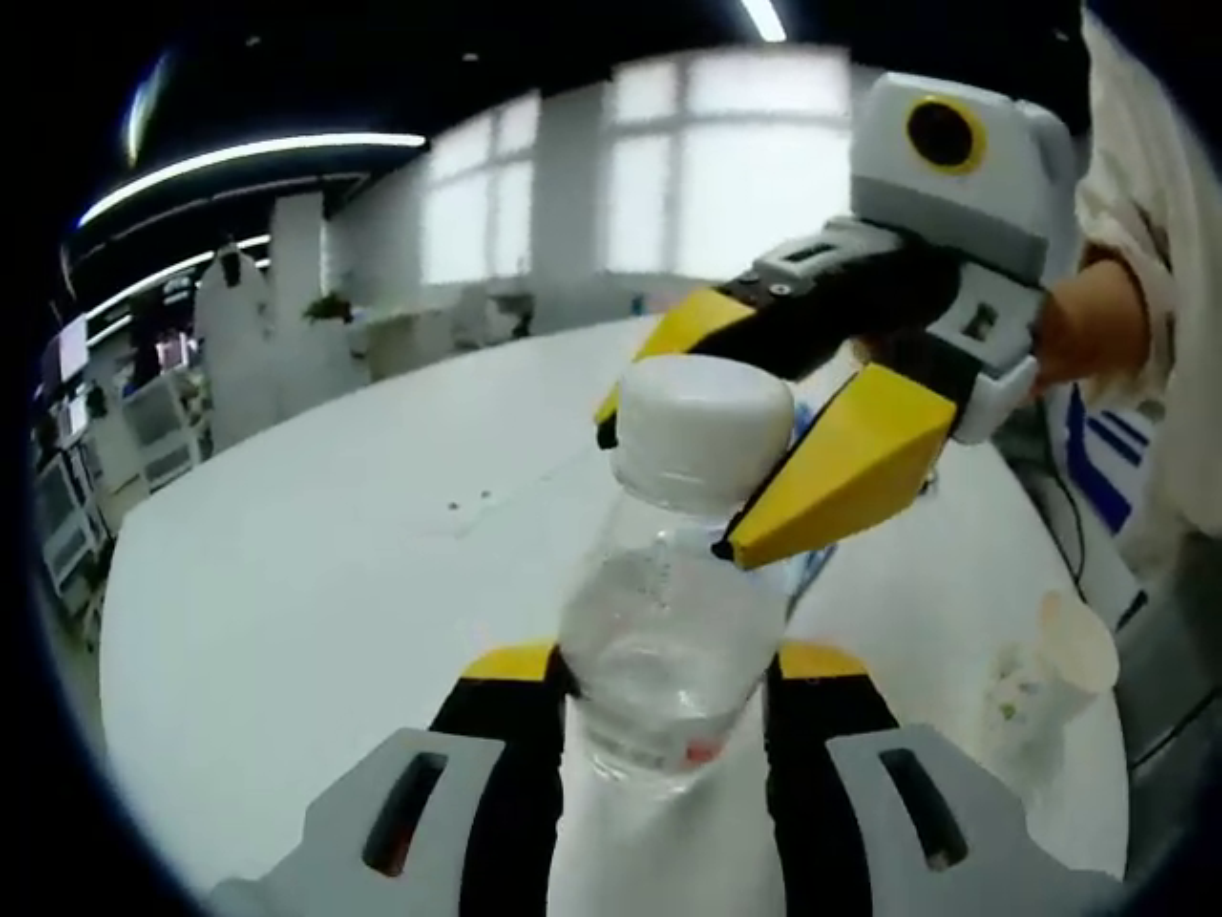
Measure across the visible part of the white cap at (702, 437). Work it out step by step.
Physical span ≈ 3.1 cm
Edges: (617, 425), (785, 449)
Span in pixels = sqrt((785 - 617)^2 + (449 - 425)^2) = 170 px
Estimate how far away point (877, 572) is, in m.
0.285
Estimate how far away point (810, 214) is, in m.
1.929
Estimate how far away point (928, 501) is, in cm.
38.5
